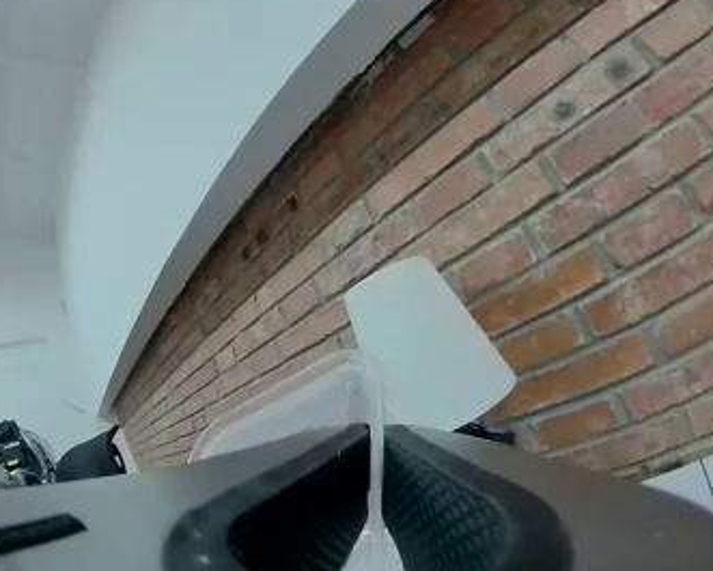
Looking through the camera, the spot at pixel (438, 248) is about 45 cm away.
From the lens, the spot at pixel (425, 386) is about 30 cm away.
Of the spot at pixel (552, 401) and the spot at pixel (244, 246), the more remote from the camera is the spot at pixel (244, 246).
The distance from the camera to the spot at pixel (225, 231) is 77 cm.
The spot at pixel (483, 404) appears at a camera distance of 28 cm.
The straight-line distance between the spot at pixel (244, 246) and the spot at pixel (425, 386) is 56 cm.
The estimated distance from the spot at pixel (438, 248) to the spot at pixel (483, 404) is 23 cm.
